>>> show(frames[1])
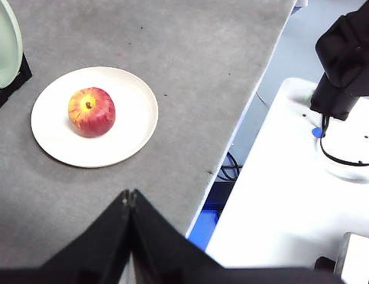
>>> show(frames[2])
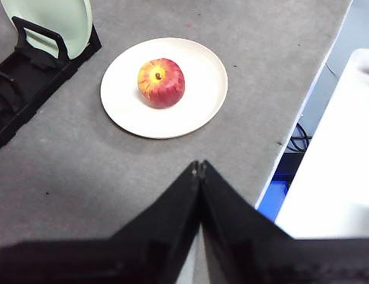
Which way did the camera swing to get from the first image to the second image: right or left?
left
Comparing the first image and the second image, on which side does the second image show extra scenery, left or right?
left
